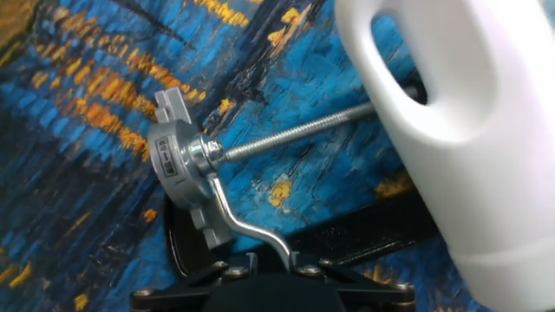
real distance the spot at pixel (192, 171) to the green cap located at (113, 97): Green cap not visible
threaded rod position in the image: (295, 134)
